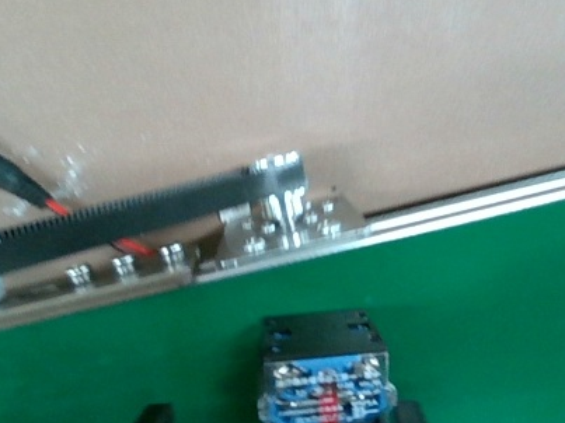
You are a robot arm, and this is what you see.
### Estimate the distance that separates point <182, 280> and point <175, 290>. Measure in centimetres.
0.4 centimetres.

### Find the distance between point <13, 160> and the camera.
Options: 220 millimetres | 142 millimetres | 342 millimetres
220 millimetres

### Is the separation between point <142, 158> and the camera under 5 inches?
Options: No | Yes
No

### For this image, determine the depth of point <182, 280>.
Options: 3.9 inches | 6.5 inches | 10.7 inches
6.5 inches

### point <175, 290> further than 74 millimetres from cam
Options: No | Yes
Yes

